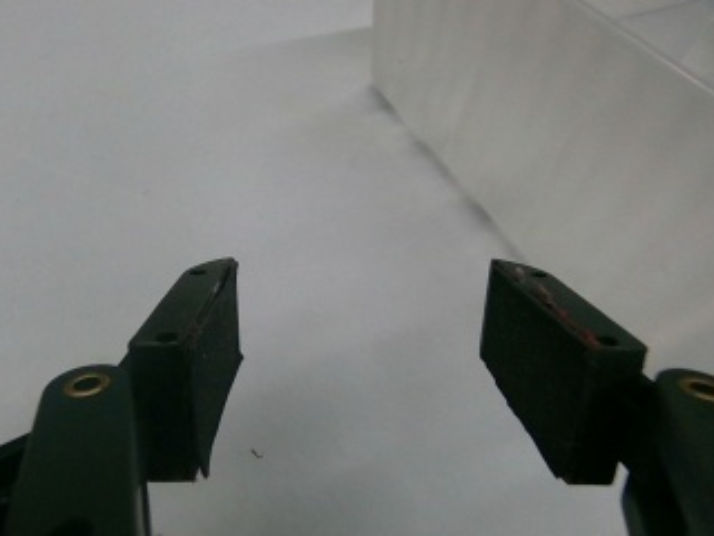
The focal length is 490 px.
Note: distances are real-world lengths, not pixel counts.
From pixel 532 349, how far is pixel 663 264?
0.260 feet

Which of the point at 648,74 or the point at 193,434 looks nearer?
the point at 193,434

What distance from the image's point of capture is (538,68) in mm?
159

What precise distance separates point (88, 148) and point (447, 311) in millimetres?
175

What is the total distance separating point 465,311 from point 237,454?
96 mm

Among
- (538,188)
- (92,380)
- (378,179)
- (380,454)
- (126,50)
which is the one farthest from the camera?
(126,50)

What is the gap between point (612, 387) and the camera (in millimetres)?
75

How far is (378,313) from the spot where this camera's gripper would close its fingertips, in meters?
0.068

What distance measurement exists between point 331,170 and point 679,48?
6.96 inches

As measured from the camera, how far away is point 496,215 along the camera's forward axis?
8.05 inches

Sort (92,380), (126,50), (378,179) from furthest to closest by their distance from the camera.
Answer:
(126,50), (378,179), (92,380)

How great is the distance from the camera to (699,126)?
122mm

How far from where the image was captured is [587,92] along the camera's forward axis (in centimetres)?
14.6

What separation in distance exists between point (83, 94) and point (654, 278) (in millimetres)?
258

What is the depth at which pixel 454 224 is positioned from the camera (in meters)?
0.211

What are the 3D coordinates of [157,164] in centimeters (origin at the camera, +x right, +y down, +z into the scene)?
(-9.1, -4.7, 21.2)

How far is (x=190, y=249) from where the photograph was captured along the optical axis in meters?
0.187

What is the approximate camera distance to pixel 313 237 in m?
0.198

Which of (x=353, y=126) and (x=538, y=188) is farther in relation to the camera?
(x=353, y=126)

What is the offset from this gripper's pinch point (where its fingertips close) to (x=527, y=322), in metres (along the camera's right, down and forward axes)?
(0.031, 0.002, -0.023)

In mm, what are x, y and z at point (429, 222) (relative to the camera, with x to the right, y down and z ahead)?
(30, -20, 211)

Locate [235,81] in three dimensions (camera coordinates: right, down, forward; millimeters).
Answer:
(-65, -100, 254)

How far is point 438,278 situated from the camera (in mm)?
194

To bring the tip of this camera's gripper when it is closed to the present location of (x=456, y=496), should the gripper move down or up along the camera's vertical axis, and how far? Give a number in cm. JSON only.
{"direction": "down", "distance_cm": 6.1}

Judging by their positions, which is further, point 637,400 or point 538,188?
point 538,188

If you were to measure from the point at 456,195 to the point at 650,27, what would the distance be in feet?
0.415

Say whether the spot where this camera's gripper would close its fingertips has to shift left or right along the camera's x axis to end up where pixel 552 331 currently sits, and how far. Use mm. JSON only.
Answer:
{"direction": "right", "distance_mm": 33}
